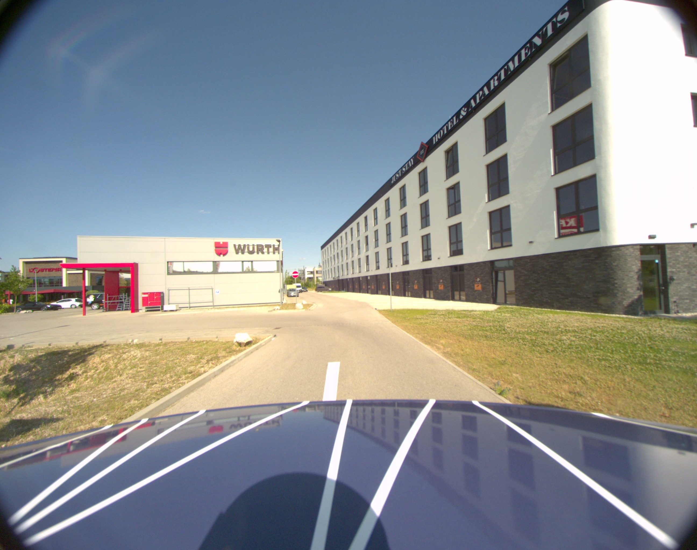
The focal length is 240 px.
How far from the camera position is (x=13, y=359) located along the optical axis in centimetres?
827

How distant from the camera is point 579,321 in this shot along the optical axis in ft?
30.4

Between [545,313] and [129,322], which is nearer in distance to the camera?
[545,313]

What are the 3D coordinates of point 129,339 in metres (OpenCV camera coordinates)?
(-9.67, 2.71, 10.74)

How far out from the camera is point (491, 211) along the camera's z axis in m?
15.9

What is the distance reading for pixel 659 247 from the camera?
997 cm

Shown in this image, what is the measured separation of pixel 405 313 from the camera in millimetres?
14339

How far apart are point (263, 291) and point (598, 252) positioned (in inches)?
939

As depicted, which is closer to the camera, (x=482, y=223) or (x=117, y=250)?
(x=482, y=223)

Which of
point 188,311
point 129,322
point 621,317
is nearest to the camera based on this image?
point 621,317

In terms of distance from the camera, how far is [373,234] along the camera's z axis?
3606 cm

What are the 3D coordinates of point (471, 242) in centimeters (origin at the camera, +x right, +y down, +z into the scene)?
(873, -252, 1762)

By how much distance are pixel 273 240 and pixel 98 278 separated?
51.4 meters

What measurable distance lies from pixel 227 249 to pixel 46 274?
53.8 m

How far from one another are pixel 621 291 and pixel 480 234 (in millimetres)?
7949

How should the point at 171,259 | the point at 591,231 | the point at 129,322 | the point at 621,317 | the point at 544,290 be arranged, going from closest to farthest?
the point at 621,317 → the point at 591,231 → the point at 544,290 → the point at 129,322 → the point at 171,259

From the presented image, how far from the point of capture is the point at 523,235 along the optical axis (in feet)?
45.5

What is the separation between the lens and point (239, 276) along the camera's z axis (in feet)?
78.0

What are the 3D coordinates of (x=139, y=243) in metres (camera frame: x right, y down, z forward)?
(-18.66, -3.04, 21.68)

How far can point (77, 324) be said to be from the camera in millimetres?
16452

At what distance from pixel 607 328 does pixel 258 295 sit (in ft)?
78.2

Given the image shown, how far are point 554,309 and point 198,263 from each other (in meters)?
26.9

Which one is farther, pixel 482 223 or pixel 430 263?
pixel 430 263
